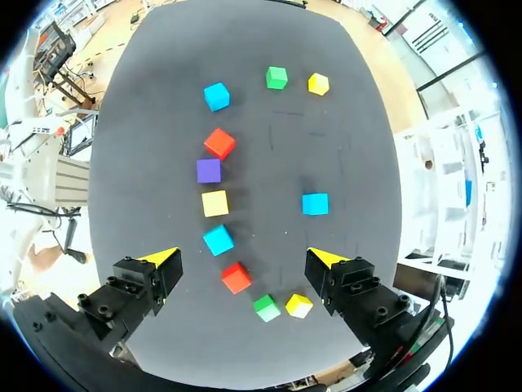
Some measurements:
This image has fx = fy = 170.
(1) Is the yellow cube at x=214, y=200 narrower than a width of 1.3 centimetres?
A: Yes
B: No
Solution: B
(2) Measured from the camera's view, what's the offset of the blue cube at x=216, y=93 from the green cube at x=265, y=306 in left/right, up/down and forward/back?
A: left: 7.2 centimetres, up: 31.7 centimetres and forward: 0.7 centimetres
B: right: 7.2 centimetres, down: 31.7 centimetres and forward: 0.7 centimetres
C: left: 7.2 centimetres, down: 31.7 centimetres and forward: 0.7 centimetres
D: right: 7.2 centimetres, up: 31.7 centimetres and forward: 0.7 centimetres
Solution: A
